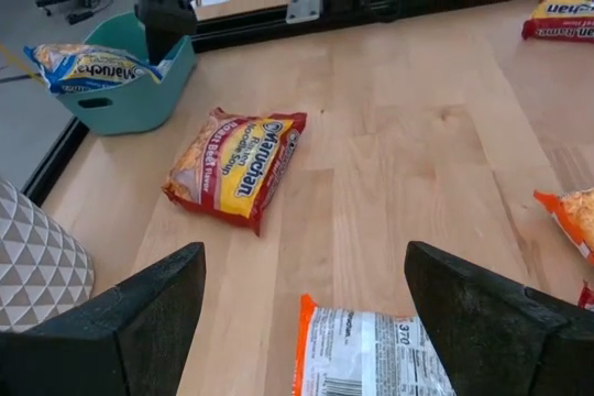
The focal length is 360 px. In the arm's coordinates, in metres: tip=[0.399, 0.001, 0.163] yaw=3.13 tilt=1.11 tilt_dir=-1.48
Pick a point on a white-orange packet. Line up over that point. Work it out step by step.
White-orange packet: pixel (372, 353)
Going straight down, the gripper lands at: (342, 388)
Offset right in the image ~ 0.021 m
Offset up in the image ~ 0.017 m
Image right, in the arm's axes = (cos(yaw), sin(yaw)) = (cos(3.13), sin(3.13)) = (-1.000, 0.012)
Image up, in the arm's axes = (-sin(yaw), cos(yaw)) = (-0.012, -1.000)
Move = offset right * image right + offset up * image up = 0.021 * (-1.000, 0.012) + 0.017 * (-0.012, -1.000) = (-0.021, -0.017) m
New position = tip + move = (0.399, 0.001) + (-0.021, -0.017) = (0.378, -0.016) m
Length of the move = sqrt((-0.021)**2 + (-0.017)**2) = 0.027 m
Lined up before moving (within 0.02 m)? 0.027 >= 0.02, so no
